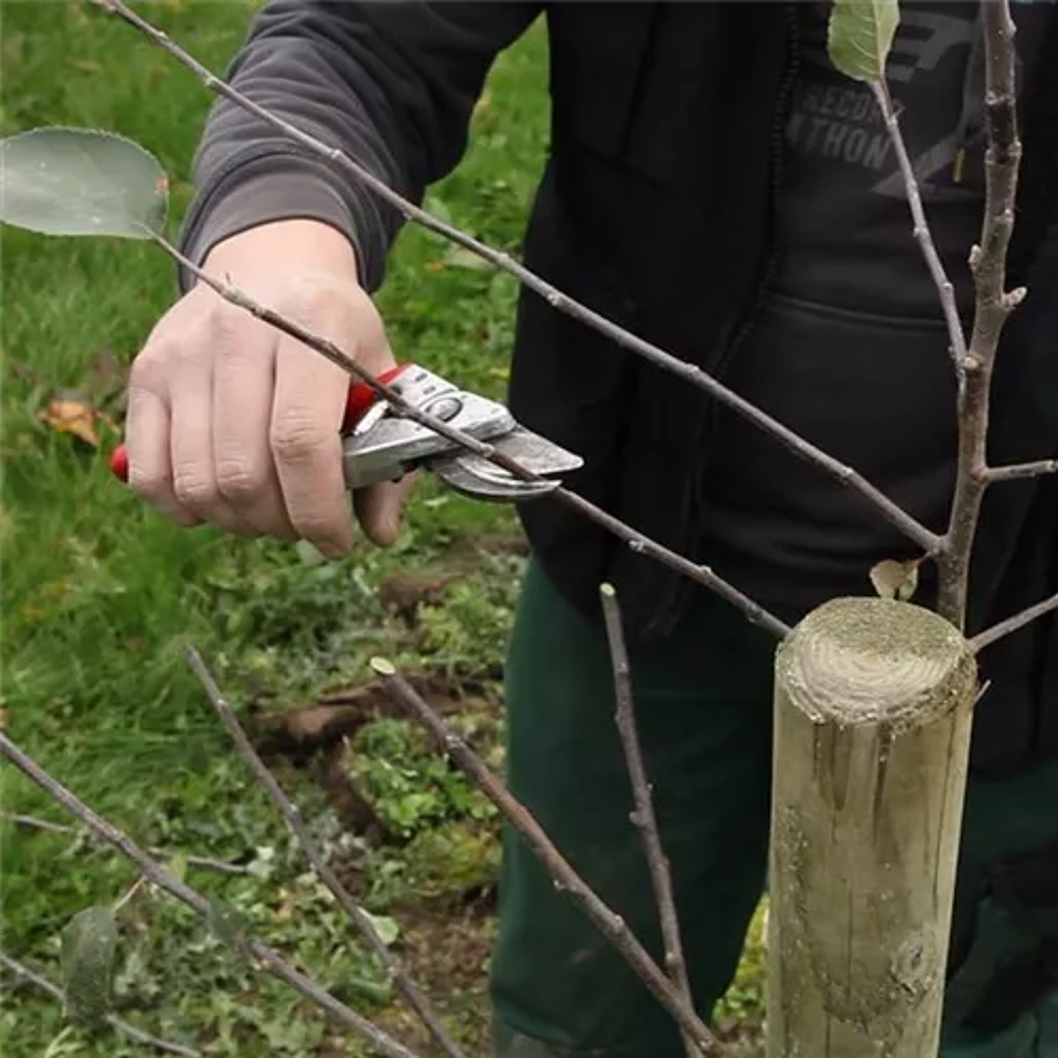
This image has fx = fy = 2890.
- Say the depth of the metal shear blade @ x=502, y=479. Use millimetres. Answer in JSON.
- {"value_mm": 1126}
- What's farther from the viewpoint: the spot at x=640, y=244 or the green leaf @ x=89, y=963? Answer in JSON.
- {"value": "spot at x=640, y=244"}
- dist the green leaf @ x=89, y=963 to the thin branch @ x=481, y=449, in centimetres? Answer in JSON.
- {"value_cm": 30.0}
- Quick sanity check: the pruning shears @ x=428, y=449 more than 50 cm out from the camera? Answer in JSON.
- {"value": true}
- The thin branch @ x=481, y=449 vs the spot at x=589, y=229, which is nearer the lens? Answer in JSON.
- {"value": "thin branch @ x=481, y=449"}
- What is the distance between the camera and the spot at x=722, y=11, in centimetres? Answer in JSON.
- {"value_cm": 142.2}
